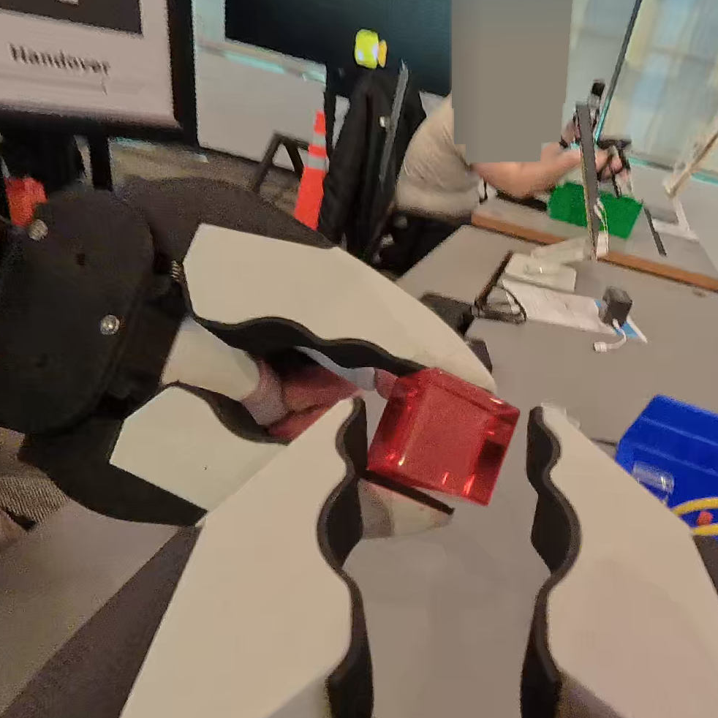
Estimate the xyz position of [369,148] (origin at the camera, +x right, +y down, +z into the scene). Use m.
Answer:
(0.078, -0.695, 2.222)

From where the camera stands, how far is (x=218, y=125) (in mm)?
5119

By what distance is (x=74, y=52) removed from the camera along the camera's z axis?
2.165 feet

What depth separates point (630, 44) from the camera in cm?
437.1

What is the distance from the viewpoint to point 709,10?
4.145 metres

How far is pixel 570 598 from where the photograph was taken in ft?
0.238

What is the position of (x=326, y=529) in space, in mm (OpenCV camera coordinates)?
(-4, 28, 93)

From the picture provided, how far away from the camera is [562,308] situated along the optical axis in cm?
122.6

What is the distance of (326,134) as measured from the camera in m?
3.715

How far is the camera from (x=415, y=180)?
7.155 ft
